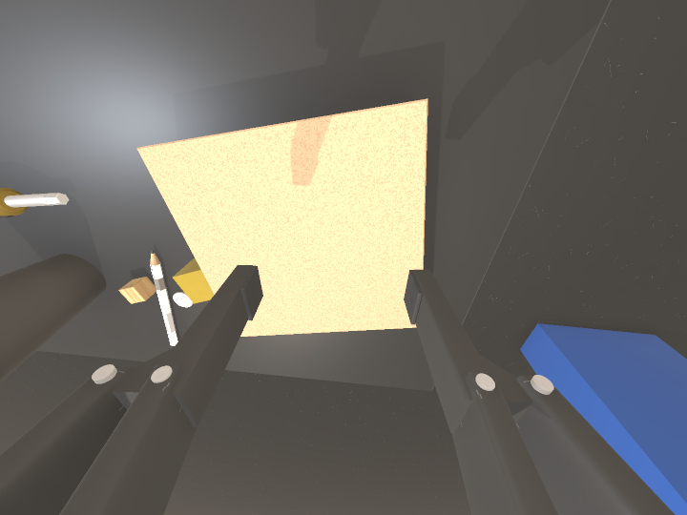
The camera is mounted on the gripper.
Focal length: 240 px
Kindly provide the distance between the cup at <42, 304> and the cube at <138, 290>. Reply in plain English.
That's roughly 0.06 m.
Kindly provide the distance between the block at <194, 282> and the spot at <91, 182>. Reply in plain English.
That's roughly 0.11 m.
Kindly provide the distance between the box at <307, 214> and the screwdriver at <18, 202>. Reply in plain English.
That's roughly 0.23 m.
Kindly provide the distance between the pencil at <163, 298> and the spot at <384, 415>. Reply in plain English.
That's roughly 1.63 m.
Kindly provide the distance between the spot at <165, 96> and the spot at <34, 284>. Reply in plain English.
That's roughly 0.19 m.
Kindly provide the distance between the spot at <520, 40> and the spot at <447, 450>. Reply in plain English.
That's roughly 2.24 m.
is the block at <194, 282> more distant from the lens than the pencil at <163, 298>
No
